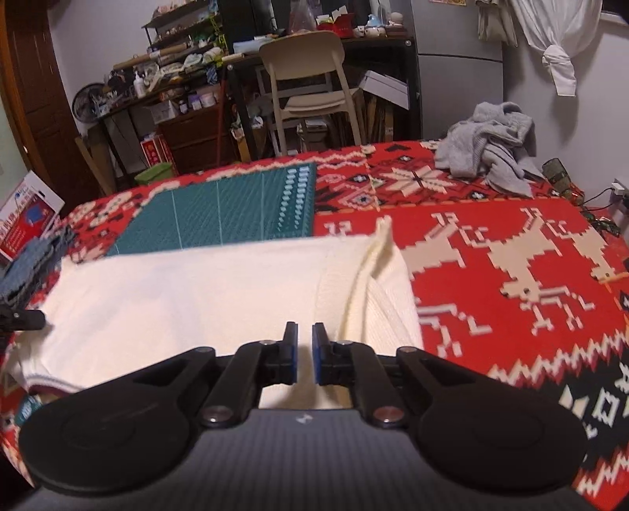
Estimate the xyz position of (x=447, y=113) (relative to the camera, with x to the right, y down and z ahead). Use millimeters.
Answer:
(750, -750, 1252)

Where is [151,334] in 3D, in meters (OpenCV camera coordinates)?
(-0.121, 0.061, 0.205)

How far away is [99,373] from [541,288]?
366mm

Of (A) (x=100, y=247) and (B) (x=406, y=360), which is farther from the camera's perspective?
(A) (x=100, y=247)

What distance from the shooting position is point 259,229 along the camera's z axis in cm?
31.8

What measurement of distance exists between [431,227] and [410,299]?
0.339ft

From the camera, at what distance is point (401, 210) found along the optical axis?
11.73 inches

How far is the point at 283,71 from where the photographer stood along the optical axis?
40.17 inches

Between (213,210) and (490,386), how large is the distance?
377mm

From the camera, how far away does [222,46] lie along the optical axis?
1.392 m

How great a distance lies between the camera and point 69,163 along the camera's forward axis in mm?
1808

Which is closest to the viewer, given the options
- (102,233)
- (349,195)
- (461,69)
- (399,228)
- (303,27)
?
(399,228)

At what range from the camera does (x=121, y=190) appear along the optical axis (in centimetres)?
217.5

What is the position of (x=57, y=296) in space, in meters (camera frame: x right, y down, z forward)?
(-0.307, 0.049, 0.268)

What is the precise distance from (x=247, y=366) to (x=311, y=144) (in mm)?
1692

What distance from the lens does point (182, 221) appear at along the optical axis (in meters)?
0.375

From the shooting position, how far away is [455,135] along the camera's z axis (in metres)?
0.332

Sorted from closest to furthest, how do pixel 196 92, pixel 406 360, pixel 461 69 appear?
pixel 406 360 → pixel 461 69 → pixel 196 92

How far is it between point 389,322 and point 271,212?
0.685ft

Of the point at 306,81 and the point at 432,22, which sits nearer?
the point at 432,22

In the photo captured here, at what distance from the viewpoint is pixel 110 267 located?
29.2 cm

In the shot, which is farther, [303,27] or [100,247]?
[303,27]

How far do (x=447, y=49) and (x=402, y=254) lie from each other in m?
1.429
